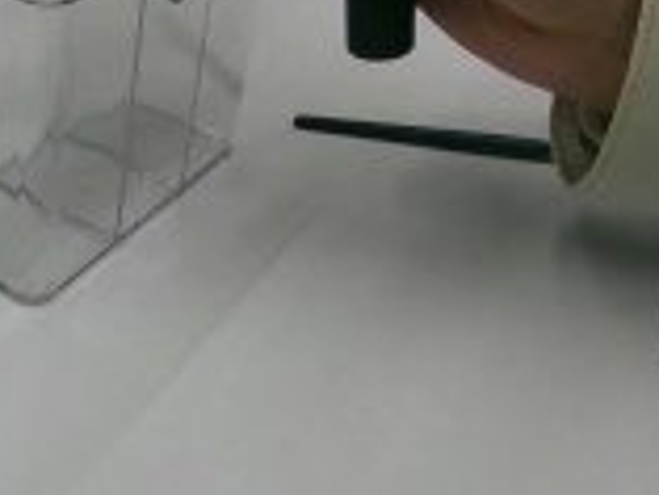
Depth estimate for the point at x=585, y=375, please. No need to be exact.

approximately 31 cm

In terms of distance from the camera, does the box @ x=52, y=123 exceed the point at x=602, y=438? Return a boolean.

false

What's the depth of the point at x=241, y=228 in this frame? No need to be exact.

approximately 33 cm

